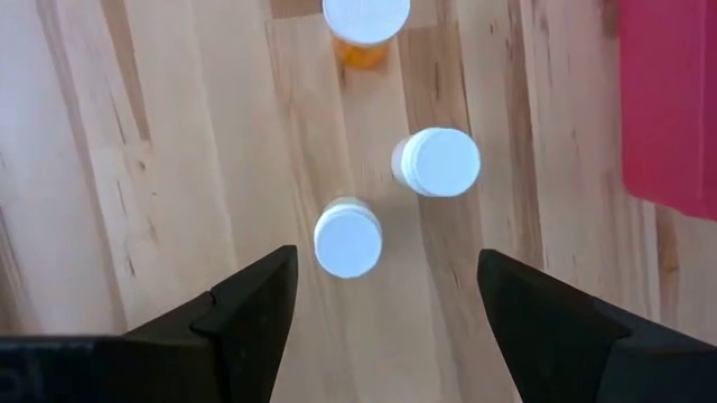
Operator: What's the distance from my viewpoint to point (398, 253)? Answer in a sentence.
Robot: The distance from the camera to point (398, 253) comes out to 10.4 inches.
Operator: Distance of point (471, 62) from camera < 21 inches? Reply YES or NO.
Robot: YES
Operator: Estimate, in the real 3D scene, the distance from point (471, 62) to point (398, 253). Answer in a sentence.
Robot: Point (471, 62) and point (398, 253) sit about 5.7 inches from each other.
